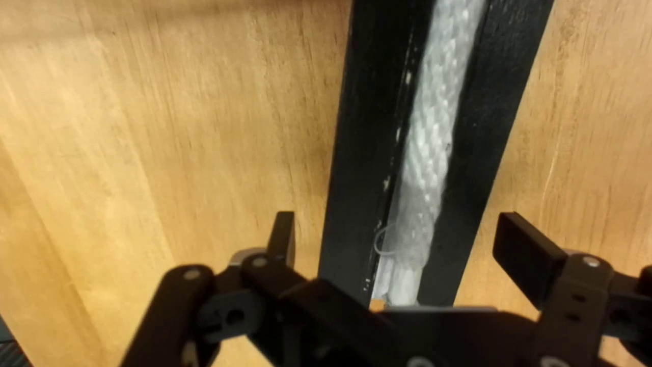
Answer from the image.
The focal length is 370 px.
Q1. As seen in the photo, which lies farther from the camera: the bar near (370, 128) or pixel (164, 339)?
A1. The bar near (370, 128)

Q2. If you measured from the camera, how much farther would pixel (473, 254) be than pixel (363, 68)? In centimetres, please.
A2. 10.3 centimeters

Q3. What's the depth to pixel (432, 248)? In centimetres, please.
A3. 16.2 centimeters

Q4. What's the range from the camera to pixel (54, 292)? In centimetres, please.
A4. 26.6 centimeters

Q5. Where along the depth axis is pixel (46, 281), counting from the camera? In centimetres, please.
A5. 26.2 centimeters

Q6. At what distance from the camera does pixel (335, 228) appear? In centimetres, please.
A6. 16.6 centimeters

